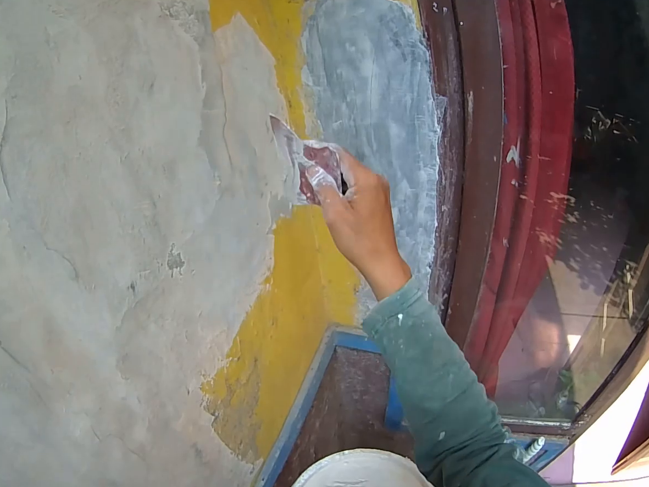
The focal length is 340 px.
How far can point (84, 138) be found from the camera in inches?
7.47

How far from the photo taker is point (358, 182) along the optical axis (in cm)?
32.0

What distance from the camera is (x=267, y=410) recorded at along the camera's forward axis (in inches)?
20.45

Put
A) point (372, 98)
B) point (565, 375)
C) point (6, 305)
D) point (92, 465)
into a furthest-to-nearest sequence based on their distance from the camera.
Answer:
point (565, 375) → point (372, 98) → point (92, 465) → point (6, 305)

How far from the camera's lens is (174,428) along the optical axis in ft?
0.968

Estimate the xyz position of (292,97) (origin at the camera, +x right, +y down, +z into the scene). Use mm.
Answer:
(-44, -235, 510)

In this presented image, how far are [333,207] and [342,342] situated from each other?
0.579 metres

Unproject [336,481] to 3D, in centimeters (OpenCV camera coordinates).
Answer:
(4.3, 45.8, 54.2)

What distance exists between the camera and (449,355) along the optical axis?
0.322 m

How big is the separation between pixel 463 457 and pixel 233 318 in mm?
316

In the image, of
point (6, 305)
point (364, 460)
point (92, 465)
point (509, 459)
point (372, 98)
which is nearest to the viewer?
point (6, 305)

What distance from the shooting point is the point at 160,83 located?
0.257m

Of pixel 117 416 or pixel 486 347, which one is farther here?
pixel 486 347

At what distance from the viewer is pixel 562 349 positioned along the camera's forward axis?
1.534 metres

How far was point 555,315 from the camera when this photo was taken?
1.795 meters

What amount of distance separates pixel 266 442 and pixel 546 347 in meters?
1.763

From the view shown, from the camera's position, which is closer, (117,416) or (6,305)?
(6,305)

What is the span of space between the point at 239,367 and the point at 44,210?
1.081ft

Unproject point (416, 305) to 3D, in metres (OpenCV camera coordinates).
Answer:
(0.094, 0.060, 0.329)

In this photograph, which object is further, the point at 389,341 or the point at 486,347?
the point at 486,347

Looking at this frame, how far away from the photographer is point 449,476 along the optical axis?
0.893 ft

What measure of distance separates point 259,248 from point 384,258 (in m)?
0.197

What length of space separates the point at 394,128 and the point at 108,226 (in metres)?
0.419
